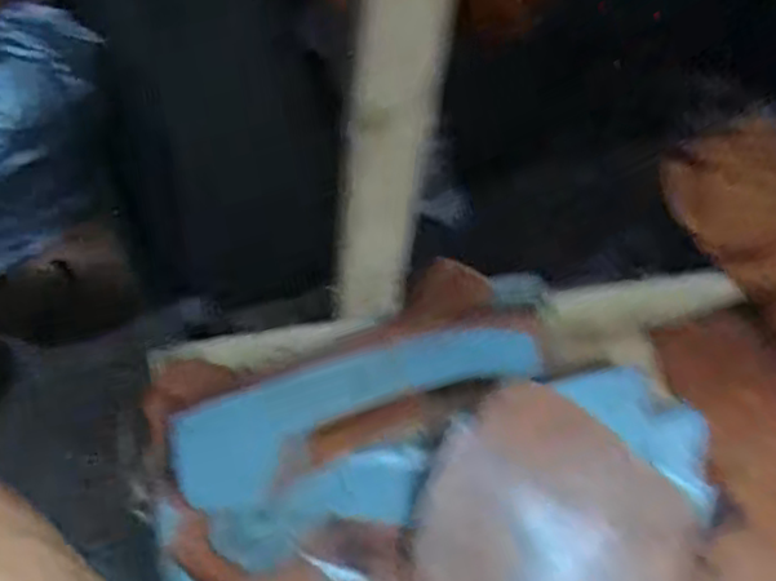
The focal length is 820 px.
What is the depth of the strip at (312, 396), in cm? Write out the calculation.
Endpoints: (174, 478), (533, 338)
Real size: about 22.7 cm
Size in the image = sqrt((533 - 174)^2 + (478 - 338)^2) = 385 px
Depth = focal length * real size / size in the image = 820 * 22.7 / 385 = 48.3 cm
